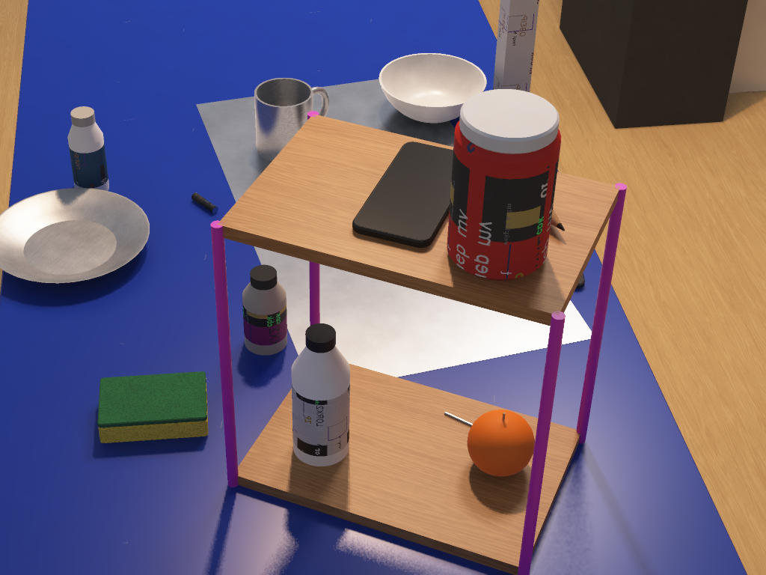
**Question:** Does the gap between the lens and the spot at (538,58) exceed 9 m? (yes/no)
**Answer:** No

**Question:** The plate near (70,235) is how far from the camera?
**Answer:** ~1.73 m

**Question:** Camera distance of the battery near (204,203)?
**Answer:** ~1.79 m

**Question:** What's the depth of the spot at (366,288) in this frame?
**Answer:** ~1.67 m

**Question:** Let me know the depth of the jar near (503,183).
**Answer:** ~1.08 m

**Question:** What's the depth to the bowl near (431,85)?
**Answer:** ~2.04 m

